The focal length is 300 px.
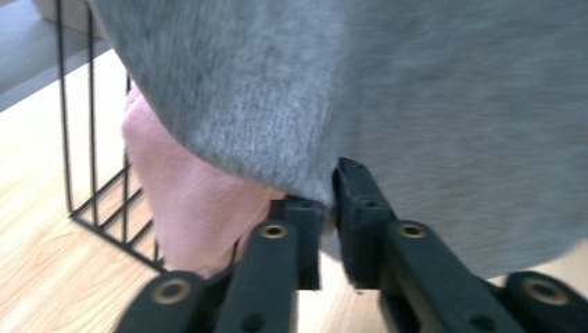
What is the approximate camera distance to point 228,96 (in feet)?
0.27

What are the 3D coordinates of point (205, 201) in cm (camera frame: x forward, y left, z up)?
(14.3, 4.2, -1.7)

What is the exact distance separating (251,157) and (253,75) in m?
0.02

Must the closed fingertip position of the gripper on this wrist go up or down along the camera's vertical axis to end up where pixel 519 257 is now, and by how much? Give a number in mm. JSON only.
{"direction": "down", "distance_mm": 36}

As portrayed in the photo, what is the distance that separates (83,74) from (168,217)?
0.34 m

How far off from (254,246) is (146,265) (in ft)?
0.69

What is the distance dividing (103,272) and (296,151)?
225mm

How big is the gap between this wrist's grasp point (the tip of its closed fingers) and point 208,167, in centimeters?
5.3

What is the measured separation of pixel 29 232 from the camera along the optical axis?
0.25 meters

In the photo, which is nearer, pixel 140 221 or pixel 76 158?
pixel 140 221

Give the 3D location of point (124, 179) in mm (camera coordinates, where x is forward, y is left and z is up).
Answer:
(279, 159, -12)

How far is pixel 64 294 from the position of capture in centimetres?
22.0

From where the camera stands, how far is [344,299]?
0.755 feet

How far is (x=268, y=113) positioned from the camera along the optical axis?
0.08 metres

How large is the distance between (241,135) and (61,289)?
23.4cm

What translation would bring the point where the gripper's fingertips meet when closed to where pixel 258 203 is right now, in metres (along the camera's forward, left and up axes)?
(0.033, 0.027, -0.010)

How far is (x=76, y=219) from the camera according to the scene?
25.5cm

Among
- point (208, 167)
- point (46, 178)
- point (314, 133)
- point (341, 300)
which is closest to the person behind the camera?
point (314, 133)

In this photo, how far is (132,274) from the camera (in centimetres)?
23.2

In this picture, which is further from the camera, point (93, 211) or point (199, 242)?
point (93, 211)

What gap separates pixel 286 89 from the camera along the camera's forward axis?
8.4cm

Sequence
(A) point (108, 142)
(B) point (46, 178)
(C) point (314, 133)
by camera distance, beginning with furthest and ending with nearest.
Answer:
(A) point (108, 142) > (B) point (46, 178) > (C) point (314, 133)

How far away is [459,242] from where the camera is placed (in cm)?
14.9

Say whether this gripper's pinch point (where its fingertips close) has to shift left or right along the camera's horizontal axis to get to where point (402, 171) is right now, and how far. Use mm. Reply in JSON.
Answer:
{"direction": "right", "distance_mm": 36}

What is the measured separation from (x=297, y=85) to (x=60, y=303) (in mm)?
247

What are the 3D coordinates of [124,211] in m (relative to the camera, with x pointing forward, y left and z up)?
(0.257, 0.146, -0.039)

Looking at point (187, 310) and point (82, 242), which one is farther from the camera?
point (82, 242)
